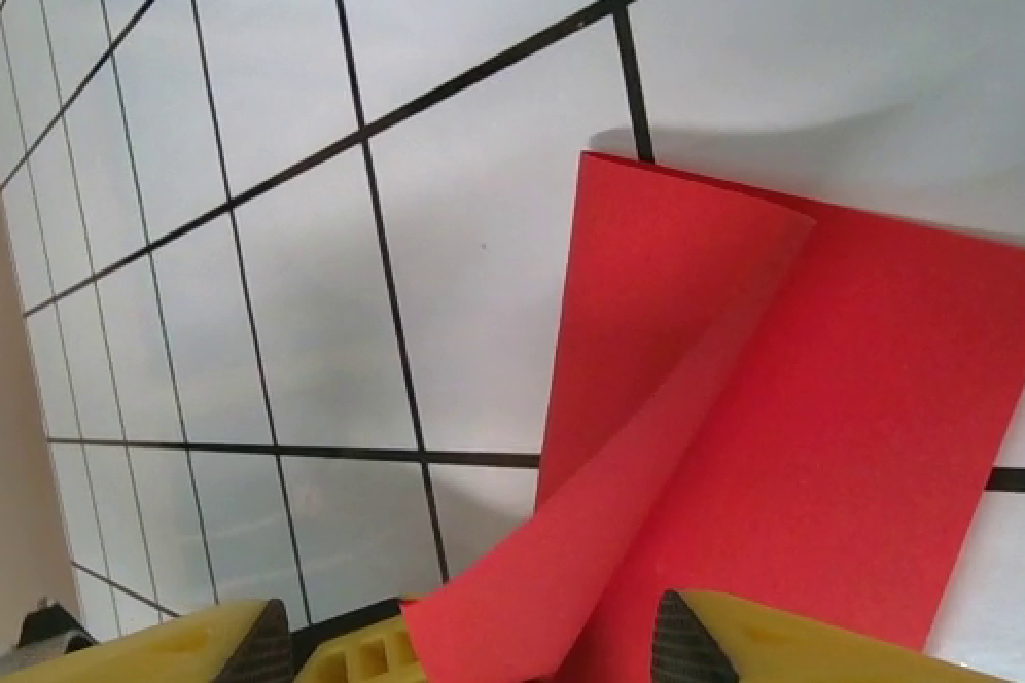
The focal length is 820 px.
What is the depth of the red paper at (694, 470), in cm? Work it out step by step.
Actual span ≈ 9.0 cm
Edge pixels: (549, 413), (949, 570)
Span in pixels = √((949 - 549)² + (570 - 413)²) = 430 px
Depth = focal length · actual span / span in pixels = 820 · 9.0 / 430 = 17.2 cm
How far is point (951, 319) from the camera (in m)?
0.13
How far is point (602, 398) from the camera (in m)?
0.19
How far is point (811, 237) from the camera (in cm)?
14.5
